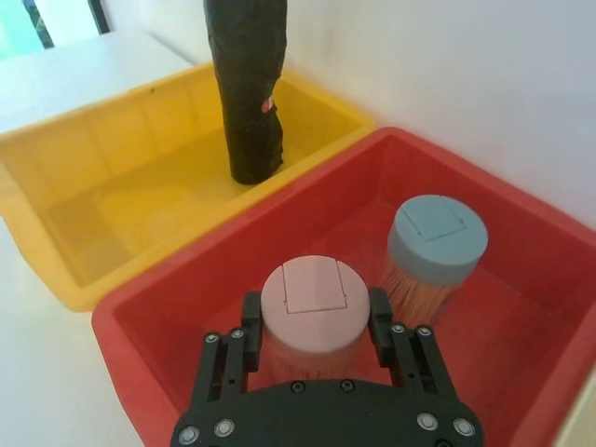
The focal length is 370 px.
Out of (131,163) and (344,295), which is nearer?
(344,295)

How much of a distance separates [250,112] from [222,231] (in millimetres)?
112

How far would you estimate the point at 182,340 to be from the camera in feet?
0.76

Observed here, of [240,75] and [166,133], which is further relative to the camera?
[166,133]

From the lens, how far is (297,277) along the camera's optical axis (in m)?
0.17

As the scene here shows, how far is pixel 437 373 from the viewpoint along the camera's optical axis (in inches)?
5.10

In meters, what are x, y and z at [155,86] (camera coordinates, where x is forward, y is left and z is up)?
(0.315, 0.123, 0.118)

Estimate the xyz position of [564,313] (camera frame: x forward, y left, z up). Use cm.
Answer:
(22.9, -16.8, -5.7)

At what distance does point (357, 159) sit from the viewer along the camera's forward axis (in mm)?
261

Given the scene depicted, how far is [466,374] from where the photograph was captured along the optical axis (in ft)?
0.73

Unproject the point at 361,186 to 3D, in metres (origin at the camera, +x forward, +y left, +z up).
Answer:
(0.288, -0.050, 0.028)

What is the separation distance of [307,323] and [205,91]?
0.27m

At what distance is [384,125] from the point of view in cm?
30.7

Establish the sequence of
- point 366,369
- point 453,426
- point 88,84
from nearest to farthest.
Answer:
1. point 453,426
2. point 366,369
3. point 88,84

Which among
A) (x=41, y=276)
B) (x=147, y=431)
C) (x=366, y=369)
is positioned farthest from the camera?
(x=366, y=369)

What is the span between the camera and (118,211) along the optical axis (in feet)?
1.01

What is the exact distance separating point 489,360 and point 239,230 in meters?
0.17

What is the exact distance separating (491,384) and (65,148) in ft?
1.14

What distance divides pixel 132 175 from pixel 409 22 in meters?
0.26

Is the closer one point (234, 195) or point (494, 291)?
point (494, 291)

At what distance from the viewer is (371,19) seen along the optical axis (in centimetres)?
26.6

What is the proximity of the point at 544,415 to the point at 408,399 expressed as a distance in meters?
0.08

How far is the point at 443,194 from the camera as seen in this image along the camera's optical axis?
267 mm
